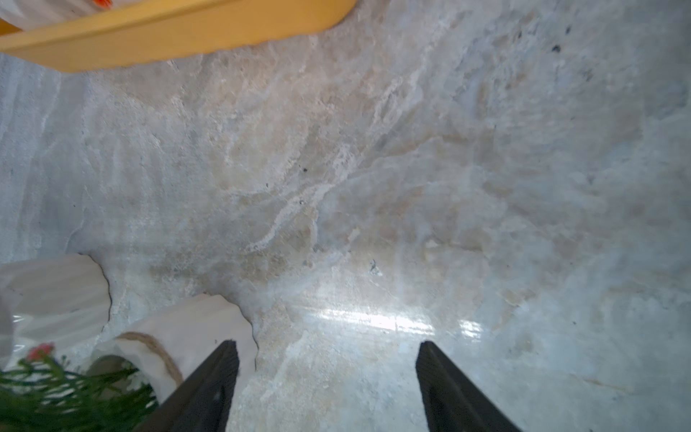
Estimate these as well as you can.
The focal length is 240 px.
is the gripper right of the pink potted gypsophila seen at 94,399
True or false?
True
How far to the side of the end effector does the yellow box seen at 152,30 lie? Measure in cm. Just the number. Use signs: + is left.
13.1
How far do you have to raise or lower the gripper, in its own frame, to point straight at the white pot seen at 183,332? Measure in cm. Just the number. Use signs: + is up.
-7.3
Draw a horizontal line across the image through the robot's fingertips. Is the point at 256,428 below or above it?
Below
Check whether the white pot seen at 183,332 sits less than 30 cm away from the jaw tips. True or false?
True
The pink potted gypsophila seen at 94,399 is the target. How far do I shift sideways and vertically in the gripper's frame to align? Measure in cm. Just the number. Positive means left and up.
(16.1, -9.1)
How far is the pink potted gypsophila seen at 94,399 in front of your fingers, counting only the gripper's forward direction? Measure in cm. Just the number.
3.1
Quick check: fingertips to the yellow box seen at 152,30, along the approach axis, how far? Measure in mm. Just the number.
149
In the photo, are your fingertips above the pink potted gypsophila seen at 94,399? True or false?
True
